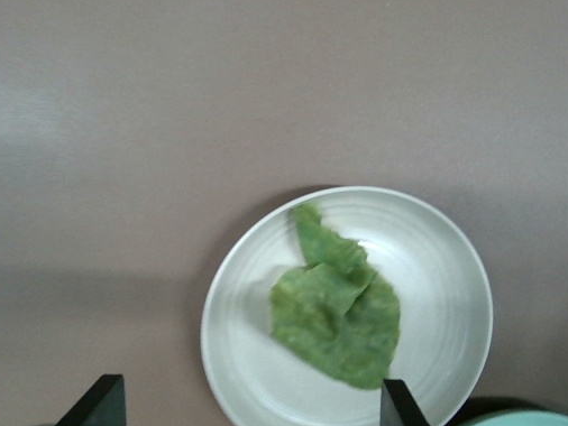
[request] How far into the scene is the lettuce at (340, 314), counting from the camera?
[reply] 28 cm
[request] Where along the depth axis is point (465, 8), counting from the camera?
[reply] 30 cm
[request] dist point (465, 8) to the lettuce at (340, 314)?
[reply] 22 cm
